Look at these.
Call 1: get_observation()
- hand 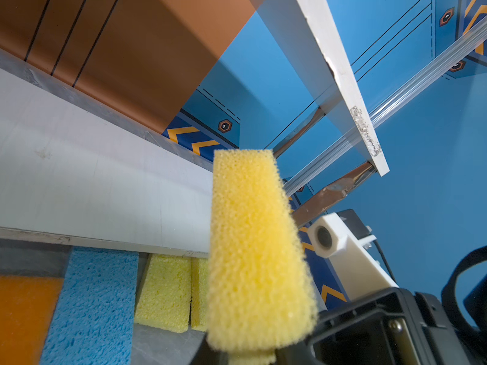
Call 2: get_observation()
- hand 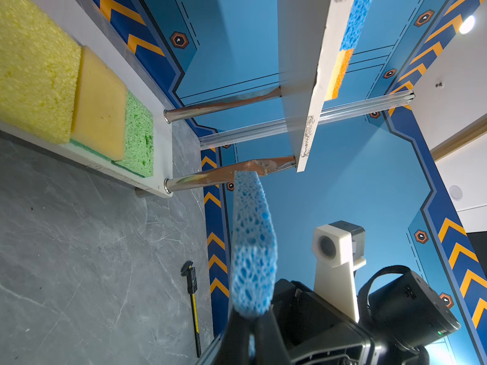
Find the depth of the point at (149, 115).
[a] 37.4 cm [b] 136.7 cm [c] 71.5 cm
[a] 37.4 cm
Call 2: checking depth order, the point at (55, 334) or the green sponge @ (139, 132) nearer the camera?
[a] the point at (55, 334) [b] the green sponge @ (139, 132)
[a] the point at (55, 334)
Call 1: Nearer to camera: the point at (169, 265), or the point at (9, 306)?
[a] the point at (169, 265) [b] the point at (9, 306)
[b] the point at (9, 306)
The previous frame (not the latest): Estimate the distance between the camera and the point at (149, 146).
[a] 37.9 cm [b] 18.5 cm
[a] 37.9 cm
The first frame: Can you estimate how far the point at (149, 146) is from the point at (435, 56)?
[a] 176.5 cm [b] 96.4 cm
[b] 96.4 cm
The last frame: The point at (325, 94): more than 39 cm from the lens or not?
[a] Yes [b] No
[b] No
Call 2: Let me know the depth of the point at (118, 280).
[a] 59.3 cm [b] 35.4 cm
[b] 35.4 cm
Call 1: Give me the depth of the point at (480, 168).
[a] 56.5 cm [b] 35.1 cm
[a] 56.5 cm
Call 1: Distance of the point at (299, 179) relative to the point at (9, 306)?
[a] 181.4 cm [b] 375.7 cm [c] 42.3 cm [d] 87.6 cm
[d] 87.6 cm
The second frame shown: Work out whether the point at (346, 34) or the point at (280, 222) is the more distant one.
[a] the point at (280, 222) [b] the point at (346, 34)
[a] the point at (280, 222)
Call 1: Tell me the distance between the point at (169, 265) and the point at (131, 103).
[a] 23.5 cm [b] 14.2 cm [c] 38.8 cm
[c] 38.8 cm
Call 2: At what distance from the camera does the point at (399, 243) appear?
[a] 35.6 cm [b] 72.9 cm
[b] 72.9 cm
